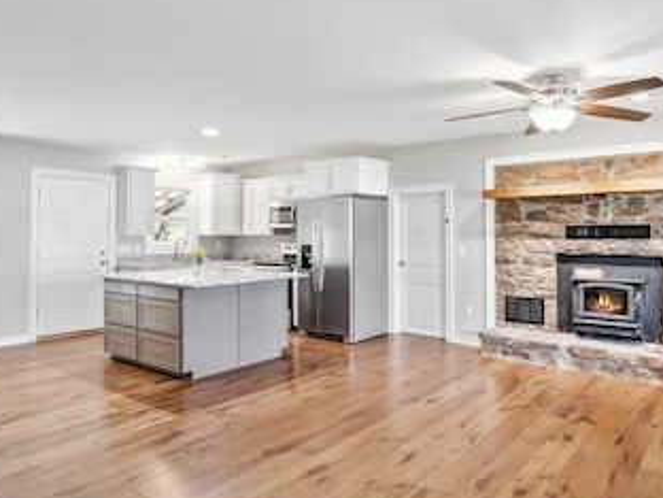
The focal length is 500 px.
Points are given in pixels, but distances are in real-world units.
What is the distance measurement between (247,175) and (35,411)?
16.7 ft

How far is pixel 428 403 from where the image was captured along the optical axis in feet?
12.7

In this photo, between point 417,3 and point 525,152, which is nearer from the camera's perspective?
point 417,3

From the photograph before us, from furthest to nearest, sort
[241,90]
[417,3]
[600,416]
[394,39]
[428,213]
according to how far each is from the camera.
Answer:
[428,213] → [241,90] → [600,416] → [394,39] → [417,3]

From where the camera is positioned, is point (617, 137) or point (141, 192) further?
point (141, 192)

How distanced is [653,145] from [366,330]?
12.6ft

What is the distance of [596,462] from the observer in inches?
107

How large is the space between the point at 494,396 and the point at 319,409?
1374 millimetres

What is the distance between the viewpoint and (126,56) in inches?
134

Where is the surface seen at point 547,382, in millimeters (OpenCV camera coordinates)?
(1932, 1171, 4227)

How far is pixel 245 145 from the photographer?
21.4ft

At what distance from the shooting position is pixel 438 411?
3.66 metres

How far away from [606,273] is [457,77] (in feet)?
8.93

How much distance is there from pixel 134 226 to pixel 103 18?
5.01 meters

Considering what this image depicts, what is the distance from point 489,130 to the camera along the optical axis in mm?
5321

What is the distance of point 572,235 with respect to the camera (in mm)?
4954

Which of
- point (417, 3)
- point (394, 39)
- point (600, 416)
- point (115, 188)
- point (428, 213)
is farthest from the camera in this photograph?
point (115, 188)

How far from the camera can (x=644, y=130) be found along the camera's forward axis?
14.5ft

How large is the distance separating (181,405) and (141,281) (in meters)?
1.54

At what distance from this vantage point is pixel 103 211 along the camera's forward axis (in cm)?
740

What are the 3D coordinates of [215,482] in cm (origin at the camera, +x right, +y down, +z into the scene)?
(-57, 123, 284)

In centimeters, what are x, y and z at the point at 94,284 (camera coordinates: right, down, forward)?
(-303, 45, 733)

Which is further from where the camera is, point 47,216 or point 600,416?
point 47,216
